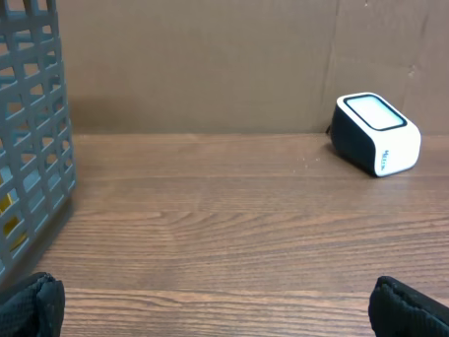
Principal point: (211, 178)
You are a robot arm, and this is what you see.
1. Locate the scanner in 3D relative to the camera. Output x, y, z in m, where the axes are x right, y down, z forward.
(0.230, -0.042, 0.442)
